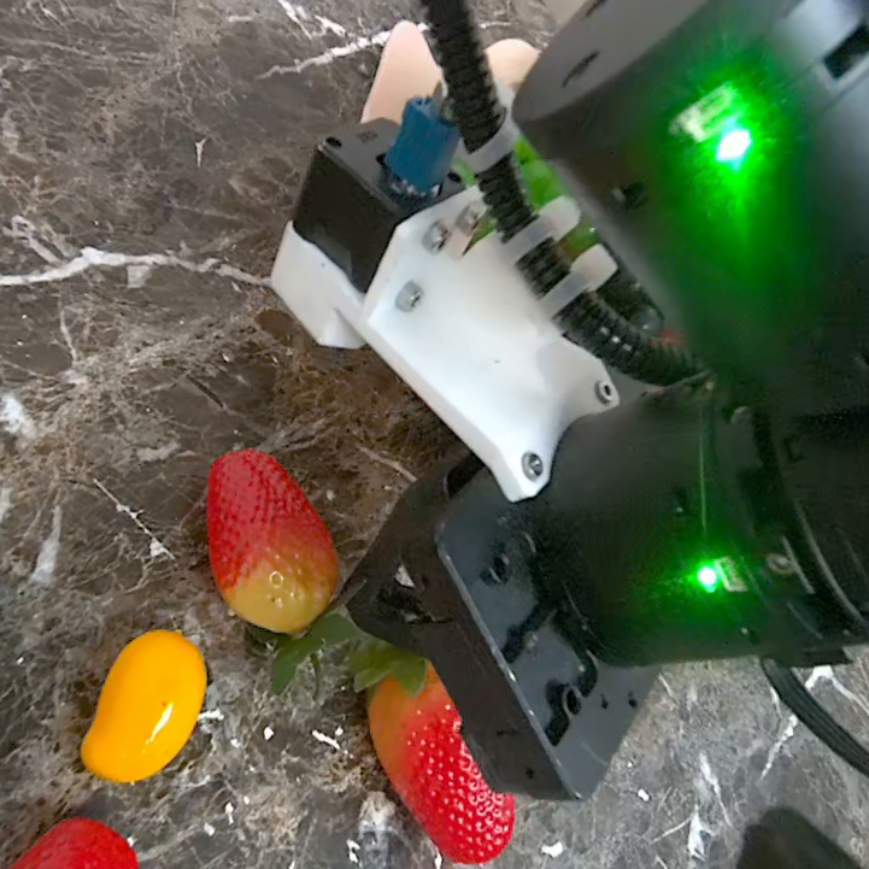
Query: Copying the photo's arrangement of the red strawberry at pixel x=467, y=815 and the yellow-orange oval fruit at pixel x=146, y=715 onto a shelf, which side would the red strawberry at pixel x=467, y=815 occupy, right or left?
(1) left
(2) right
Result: 2
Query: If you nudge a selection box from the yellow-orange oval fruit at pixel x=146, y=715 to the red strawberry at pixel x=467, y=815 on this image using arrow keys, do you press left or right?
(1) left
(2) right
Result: 2
